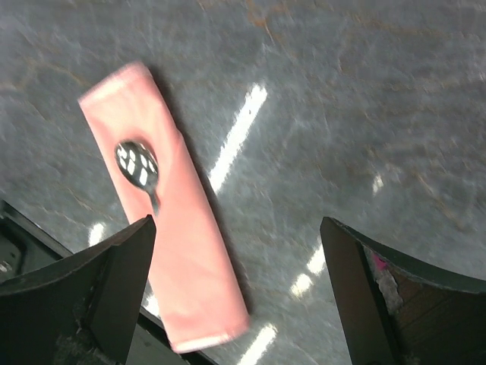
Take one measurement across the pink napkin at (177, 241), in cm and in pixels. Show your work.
Real size ≈ 24.3 cm
Edge pixels: (114, 74), (216, 344)
Size in the image = sqrt((216 - 114)^2 + (344 - 74)^2) = 289 px
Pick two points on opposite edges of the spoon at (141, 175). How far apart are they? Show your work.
Real size ≈ 2.8 cm
Edge pixels: (132, 183), (156, 164)
Size in the image = sqrt((156 - 132)^2 + (183 - 164)^2) = 31 px
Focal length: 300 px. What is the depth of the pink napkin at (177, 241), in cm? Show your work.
Depth = focal length * real size / size in the image = 300 * 24.3 / 289 = 25.2 cm
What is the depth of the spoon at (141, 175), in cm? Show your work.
Depth = focal length * real size / size in the image = 300 * 2.8 / 31 = 27.1 cm
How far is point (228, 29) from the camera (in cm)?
23.2
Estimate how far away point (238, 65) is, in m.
0.235
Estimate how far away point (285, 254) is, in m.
0.254
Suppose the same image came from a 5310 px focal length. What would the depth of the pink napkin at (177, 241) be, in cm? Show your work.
Depth = focal length * real size / size in the image = 5310 * 24.3 / 289 = 446.5 cm
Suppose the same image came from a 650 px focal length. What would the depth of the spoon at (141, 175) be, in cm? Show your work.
Depth = focal length * real size / size in the image = 650 * 2.8 / 31 = 58.7 cm
